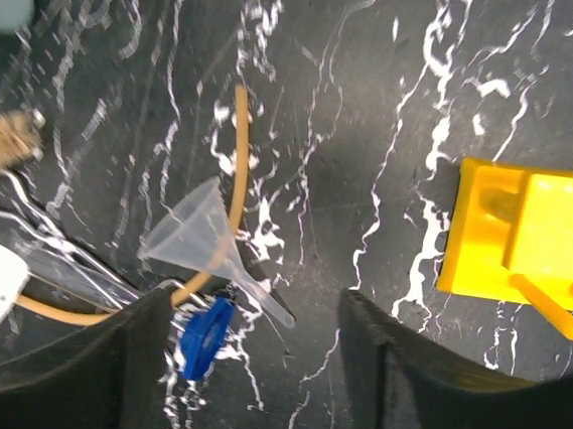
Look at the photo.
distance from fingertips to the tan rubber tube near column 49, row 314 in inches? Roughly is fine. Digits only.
9

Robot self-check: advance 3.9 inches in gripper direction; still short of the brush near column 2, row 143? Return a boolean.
True

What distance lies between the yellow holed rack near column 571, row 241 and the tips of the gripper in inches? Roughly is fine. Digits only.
5

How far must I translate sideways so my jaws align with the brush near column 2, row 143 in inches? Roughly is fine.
left by 6

